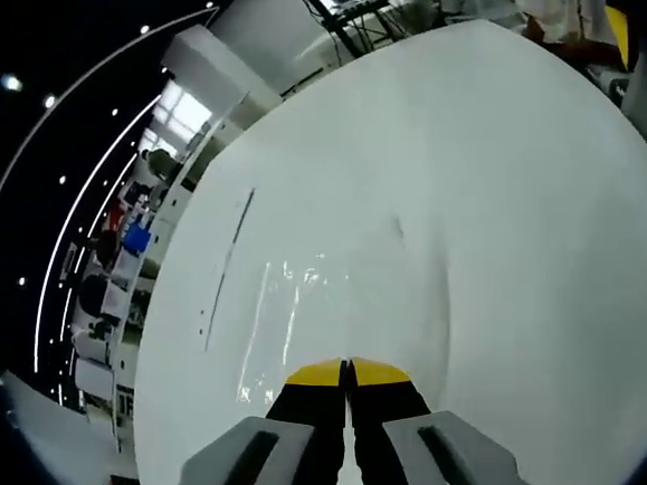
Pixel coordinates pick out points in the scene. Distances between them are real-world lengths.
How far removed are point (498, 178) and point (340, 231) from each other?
15.4 centimetres

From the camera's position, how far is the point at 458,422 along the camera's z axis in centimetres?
4.4

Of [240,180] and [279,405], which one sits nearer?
[279,405]

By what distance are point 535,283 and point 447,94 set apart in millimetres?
253

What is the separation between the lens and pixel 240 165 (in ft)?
1.894

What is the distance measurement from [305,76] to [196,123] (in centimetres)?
270.9

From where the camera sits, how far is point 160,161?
3361 millimetres

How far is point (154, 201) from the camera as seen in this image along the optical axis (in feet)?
10.133

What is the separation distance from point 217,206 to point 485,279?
0.562 meters

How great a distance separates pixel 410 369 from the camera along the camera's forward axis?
0.130 metres

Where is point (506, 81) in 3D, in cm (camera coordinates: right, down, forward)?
(22.4, -20.9, 17.6)

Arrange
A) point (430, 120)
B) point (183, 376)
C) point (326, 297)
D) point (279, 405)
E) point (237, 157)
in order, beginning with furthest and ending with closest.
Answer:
point (237, 157) → point (183, 376) → point (430, 120) → point (326, 297) → point (279, 405)

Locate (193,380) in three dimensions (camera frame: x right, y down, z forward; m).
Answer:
(-0.206, 0.210, 0.281)

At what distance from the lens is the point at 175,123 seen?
4473 mm

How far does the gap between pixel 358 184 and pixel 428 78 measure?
0.735 feet

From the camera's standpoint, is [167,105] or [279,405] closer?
[279,405]

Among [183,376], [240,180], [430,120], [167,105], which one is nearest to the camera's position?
[430,120]

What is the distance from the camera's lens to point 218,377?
24.6 cm

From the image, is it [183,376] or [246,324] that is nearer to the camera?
[246,324]

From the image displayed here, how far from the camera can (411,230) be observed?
18.0cm

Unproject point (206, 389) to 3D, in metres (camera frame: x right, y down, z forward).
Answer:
(-0.167, 0.199, 0.251)

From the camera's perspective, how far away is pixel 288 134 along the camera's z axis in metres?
0.465

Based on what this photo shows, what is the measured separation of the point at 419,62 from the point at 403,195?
32.7 centimetres
